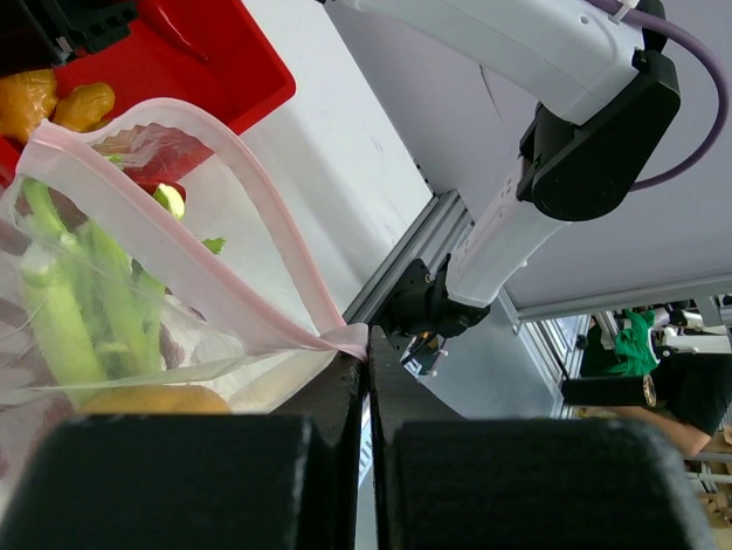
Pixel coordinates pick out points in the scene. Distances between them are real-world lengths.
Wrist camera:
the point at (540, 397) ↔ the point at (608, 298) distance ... 25 cm.
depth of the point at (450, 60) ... 72 cm.
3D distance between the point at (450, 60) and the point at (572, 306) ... 49 cm.
